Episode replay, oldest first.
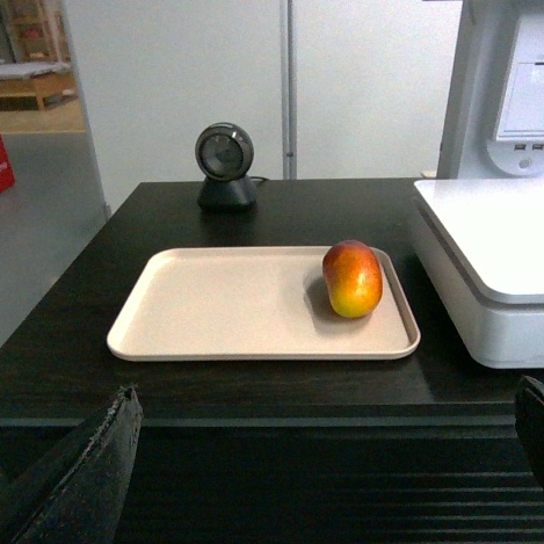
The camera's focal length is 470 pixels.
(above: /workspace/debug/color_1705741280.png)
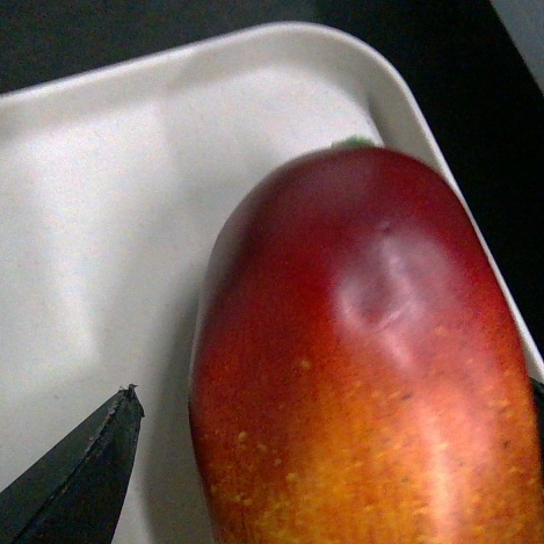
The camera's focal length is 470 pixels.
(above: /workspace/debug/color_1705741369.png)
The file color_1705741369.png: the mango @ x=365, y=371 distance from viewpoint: 6.7cm.
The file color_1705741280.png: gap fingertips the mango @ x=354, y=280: 37.0cm.
